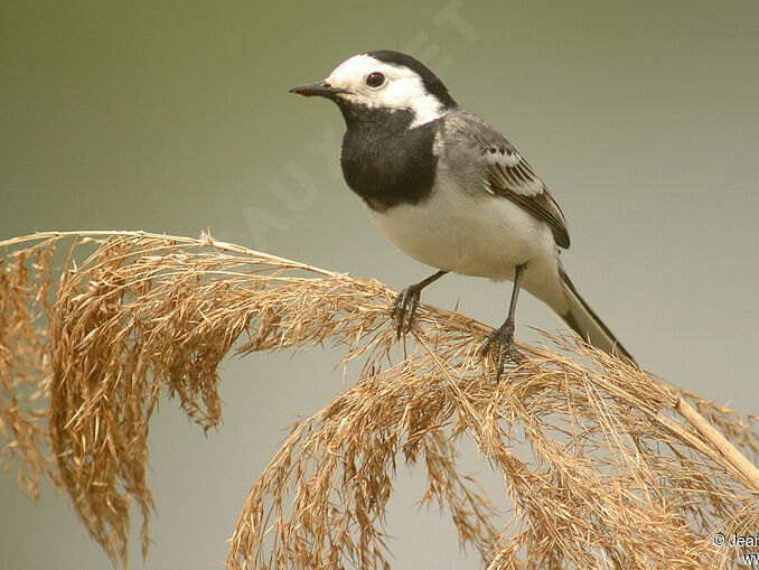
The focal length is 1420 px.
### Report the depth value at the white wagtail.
35.5 cm

